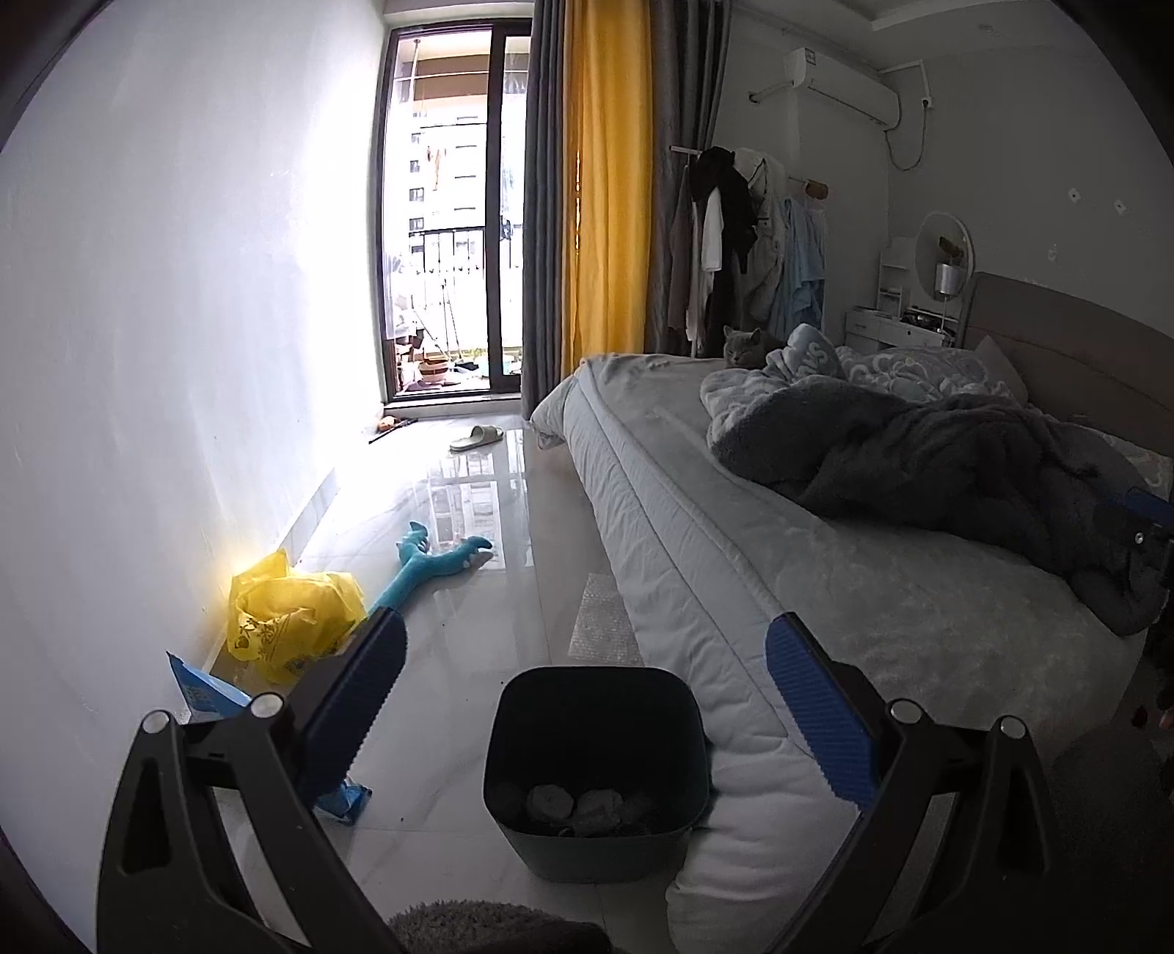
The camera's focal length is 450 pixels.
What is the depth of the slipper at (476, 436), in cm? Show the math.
Real size ~ 22.7 cm
Edge pixels: (450, 443), (501, 430)
Apparent size = sqrt((501 - 450)**2 + (443 - 430)**2) = 53 px
Distance = focal length * real size / apparent size = 450 * 22.7 / 53 = 192.7 cm
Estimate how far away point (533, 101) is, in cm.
144.2
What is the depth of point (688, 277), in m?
1.82
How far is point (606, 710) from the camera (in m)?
0.52
